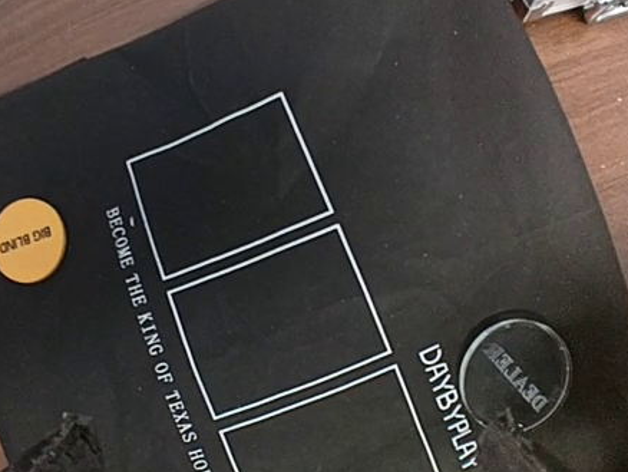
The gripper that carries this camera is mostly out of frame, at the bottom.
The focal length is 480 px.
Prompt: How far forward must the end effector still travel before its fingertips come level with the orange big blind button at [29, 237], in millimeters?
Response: That'd be 156 mm.

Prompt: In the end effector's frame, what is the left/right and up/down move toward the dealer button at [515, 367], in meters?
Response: To line the gripper up with the dealer button at [515, 367] in its own frame, it should move 0.116 m to the right and 0.082 m down.

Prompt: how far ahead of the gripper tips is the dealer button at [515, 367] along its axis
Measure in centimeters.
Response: 10.4 cm or so.

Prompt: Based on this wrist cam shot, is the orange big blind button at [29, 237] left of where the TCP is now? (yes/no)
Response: Yes.

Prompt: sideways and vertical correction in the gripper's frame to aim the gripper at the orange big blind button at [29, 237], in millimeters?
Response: The in-plane displacement from the gripper axis to the orange big blind button at [29, 237] amounts to 151 mm to the left and 37 mm down.

